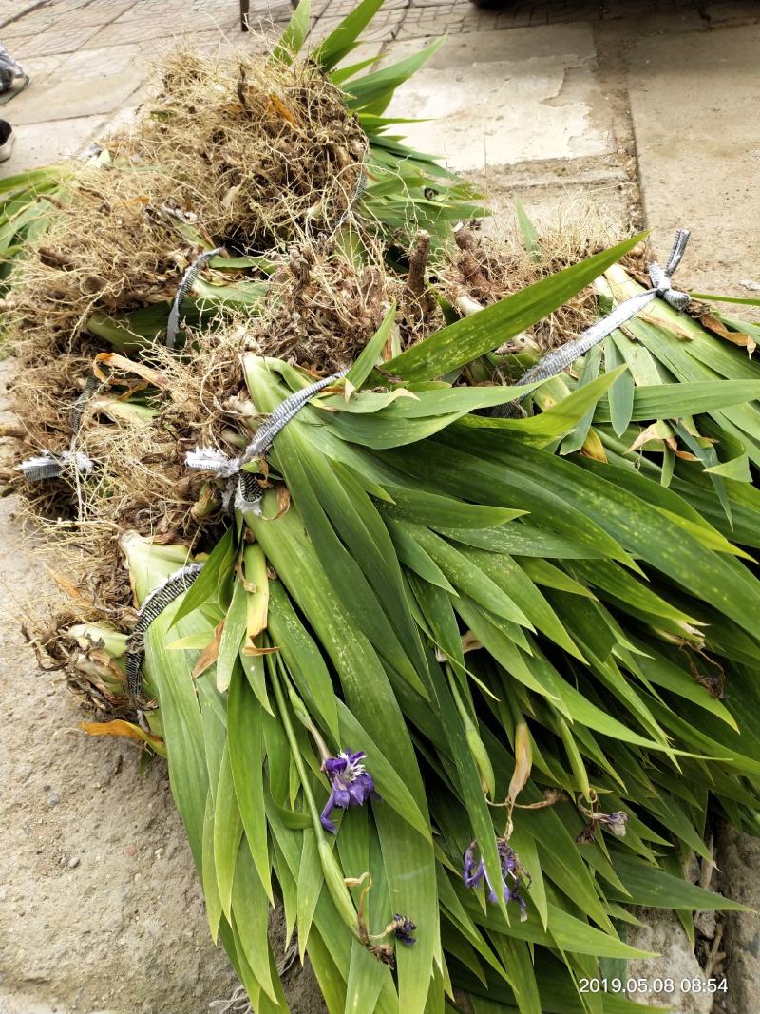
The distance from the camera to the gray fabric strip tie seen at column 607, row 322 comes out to 945 millimeters.
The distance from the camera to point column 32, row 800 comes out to 1038 millimeters.
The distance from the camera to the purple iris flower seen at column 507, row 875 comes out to 788 millimeters.
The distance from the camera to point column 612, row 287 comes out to 986 millimeters.
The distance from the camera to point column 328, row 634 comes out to 828 millimeters.
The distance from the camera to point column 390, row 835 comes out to 802 millimeters.
